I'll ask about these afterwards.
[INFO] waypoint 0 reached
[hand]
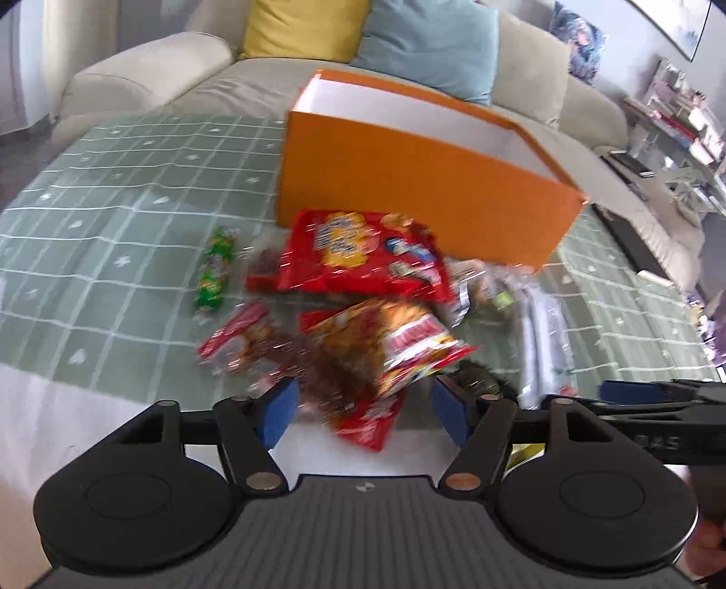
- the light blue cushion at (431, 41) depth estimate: 762 millimeters
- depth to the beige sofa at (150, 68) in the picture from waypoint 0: 500 millimeters
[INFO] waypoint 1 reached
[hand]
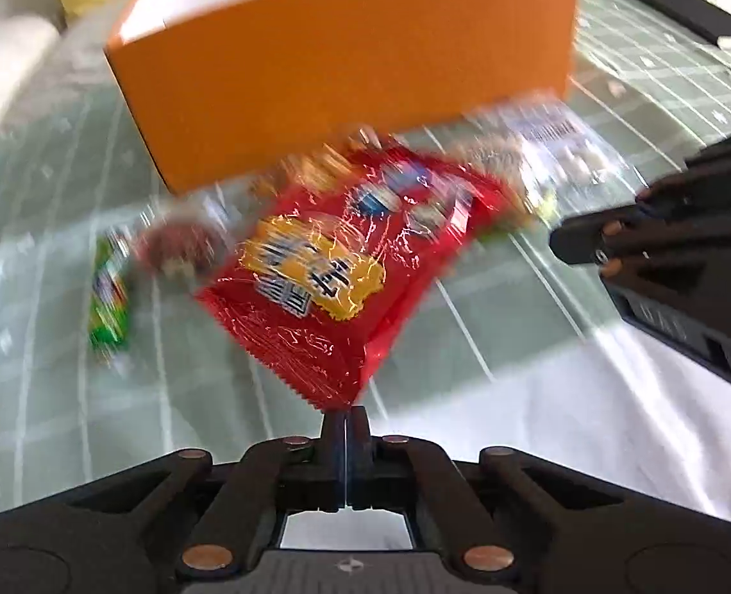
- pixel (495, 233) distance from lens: 240 millimeters
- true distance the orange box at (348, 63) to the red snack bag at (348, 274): 149 millimeters
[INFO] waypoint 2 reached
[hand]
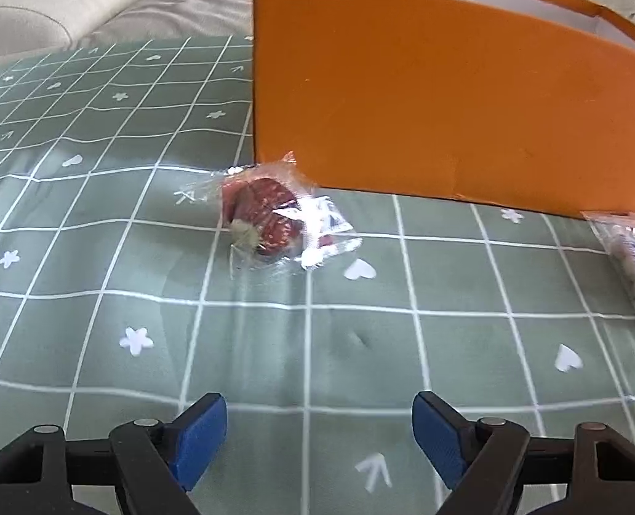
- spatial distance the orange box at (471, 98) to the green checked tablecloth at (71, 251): 216 millimeters
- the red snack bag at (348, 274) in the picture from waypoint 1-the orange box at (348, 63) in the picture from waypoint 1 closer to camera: the red snack bag
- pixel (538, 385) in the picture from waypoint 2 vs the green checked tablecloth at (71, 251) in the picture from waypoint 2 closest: pixel (538, 385) in the picture from waypoint 2
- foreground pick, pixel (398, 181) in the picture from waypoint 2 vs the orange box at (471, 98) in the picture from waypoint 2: the orange box at (471, 98) in the picture from waypoint 2
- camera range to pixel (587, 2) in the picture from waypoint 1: 457 millimeters
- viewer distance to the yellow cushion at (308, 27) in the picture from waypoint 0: 762 millimeters
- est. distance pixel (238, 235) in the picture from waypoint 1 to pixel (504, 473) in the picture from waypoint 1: 208 millimeters
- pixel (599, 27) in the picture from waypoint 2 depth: 333 millimeters
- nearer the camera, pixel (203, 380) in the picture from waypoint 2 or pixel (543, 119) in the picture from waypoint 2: pixel (203, 380) in the picture from waypoint 2
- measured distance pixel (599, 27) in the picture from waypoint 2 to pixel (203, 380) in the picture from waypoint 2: 440 millimeters
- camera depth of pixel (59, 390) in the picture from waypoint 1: 213 millimeters
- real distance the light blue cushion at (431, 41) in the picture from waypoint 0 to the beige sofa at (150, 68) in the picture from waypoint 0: 765 millimeters
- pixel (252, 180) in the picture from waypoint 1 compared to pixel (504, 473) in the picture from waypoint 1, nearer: pixel (504, 473) in the picture from waypoint 1
